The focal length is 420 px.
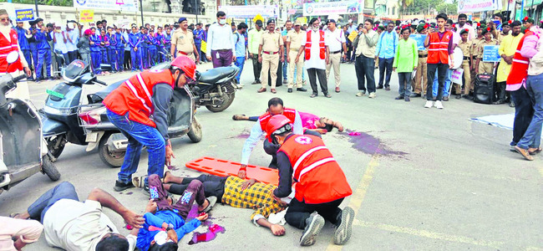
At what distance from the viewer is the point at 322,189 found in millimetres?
3561

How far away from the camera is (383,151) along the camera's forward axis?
629 cm

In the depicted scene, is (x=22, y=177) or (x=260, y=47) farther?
(x=260, y=47)

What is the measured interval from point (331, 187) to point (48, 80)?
43.6 ft

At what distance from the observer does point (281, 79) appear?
1278cm

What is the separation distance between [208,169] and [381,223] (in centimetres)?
233

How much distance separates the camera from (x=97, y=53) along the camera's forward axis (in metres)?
16.4

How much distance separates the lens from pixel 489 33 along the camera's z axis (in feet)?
32.5

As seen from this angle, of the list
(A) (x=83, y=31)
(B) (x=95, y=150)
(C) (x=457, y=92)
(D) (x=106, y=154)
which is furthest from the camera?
(A) (x=83, y=31)

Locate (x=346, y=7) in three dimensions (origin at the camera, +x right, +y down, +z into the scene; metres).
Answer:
(4.31, -6.81, 24.28)

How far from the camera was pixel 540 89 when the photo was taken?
5855 millimetres

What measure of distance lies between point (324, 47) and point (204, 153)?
5.48 meters

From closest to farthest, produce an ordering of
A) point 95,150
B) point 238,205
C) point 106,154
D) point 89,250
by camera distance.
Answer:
point 89,250 → point 238,205 → point 106,154 → point 95,150

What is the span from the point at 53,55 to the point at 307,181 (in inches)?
584

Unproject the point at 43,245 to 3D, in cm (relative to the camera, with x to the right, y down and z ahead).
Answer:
(-200, 105, 371)

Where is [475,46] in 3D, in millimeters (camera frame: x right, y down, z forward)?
(4931, -1906, 10180)

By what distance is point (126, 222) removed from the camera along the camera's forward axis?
11.9 feet

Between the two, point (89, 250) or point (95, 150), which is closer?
point (89, 250)

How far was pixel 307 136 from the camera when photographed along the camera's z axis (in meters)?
3.73

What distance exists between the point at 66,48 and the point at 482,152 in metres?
14.2

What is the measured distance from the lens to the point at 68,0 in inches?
1282

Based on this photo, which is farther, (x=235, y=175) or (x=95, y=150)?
(x=95, y=150)

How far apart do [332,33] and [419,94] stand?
9.18 feet
